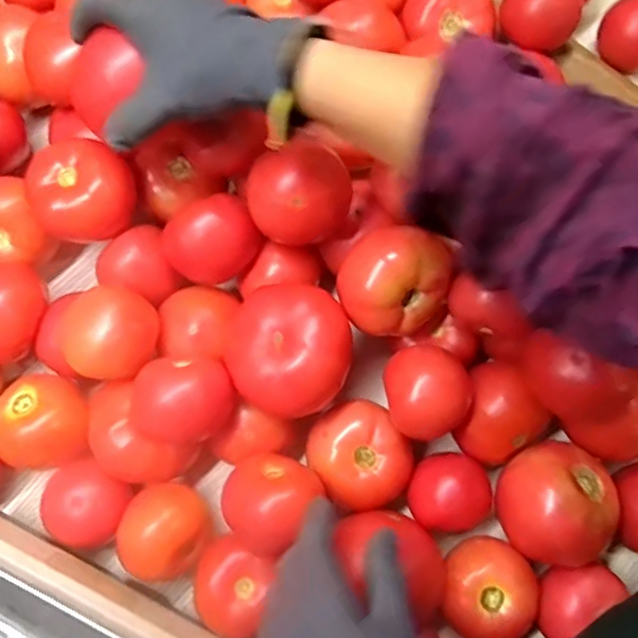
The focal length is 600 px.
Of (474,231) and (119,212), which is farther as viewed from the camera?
(119,212)

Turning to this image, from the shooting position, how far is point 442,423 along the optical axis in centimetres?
41.1

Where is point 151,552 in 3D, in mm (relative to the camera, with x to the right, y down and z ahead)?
(-116, 161, 416)

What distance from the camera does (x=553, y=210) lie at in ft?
0.923

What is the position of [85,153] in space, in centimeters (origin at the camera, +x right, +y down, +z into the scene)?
(-16.9, -12.0, 43.7)

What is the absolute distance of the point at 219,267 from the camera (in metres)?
0.443

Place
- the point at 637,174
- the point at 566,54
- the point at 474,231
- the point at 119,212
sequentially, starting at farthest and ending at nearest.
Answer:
the point at 566,54, the point at 119,212, the point at 474,231, the point at 637,174

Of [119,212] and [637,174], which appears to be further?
[119,212]

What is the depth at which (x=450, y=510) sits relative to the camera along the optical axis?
16.97 inches

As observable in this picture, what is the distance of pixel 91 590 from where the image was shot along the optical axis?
1.312 feet

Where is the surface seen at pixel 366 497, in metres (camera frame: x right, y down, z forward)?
(0.033, 0.126, 0.427)

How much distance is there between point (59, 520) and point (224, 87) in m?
0.319

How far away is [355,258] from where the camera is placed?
0.407 m

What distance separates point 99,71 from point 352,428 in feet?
0.958

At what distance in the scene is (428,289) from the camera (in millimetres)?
420

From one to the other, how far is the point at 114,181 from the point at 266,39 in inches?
7.02

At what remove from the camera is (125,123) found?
14.59 inches

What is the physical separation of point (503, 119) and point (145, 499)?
1.114ft

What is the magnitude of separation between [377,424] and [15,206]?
0.324 meters

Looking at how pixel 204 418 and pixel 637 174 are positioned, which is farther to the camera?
pixel 204 418

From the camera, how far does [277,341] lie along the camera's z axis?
40.3cm

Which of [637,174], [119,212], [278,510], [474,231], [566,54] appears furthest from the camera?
[566,54]

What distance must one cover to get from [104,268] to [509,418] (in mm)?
322
